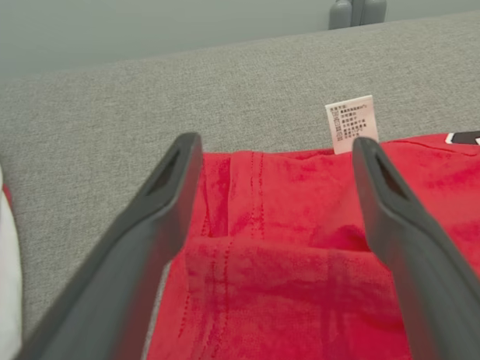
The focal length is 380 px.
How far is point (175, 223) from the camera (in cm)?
8.3
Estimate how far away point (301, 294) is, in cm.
15.5
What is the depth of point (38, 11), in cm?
52.6
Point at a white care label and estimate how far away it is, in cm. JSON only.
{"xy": [349, 113], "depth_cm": 20.5}
